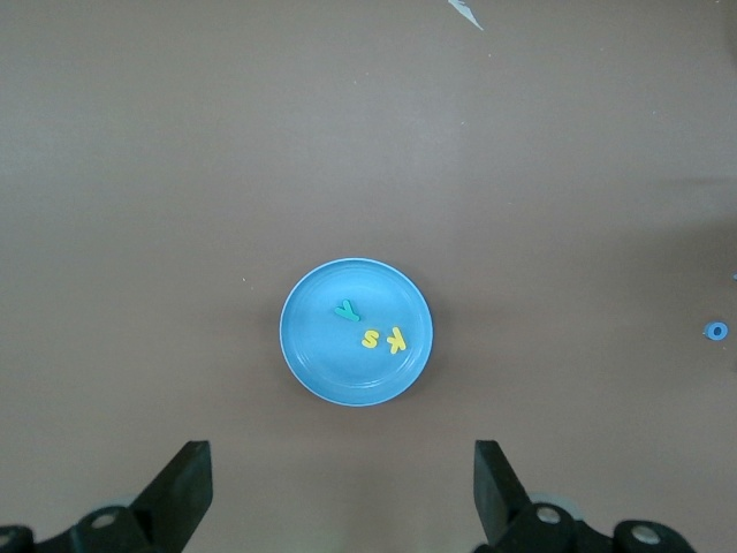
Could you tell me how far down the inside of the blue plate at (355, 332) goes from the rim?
2 centimetres

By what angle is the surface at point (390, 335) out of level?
7°

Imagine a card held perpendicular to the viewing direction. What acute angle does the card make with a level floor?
9°

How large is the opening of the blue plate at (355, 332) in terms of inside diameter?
19 centimetres

